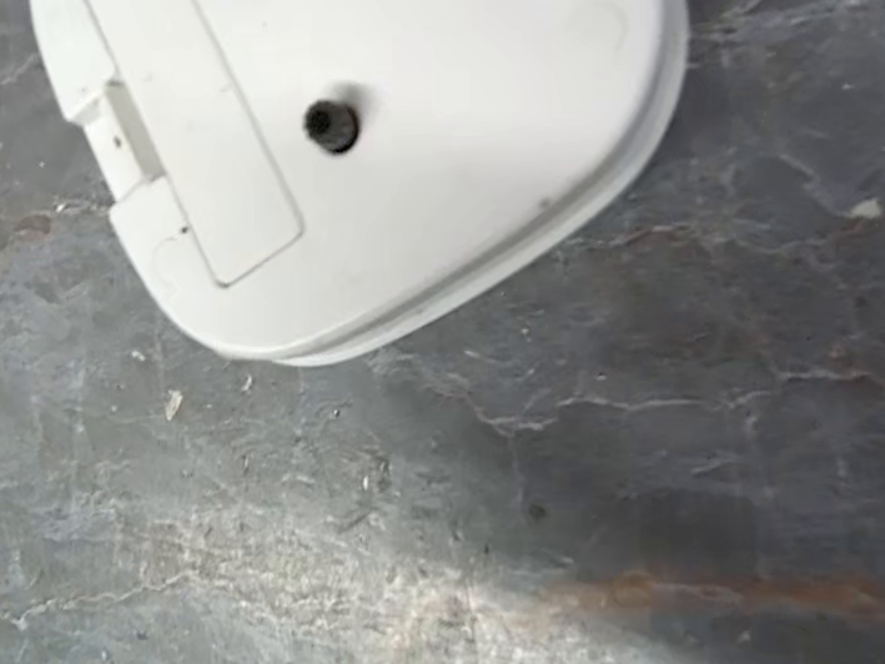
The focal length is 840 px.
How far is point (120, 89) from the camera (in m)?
0.139
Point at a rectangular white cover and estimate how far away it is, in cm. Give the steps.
Position in the image: (186, 94)
Edge pixels: (132, 114), (229, 69)
Size in pixels = √((229 - 132)² + (114 - 69)²) = 107 px
True size ≈ 1.8 cm
Distance = focal length × true size / size in pixels = 840 × 1.8 / 107 = 14.1 cm
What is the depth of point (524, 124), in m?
0.114
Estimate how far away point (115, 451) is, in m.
0.187
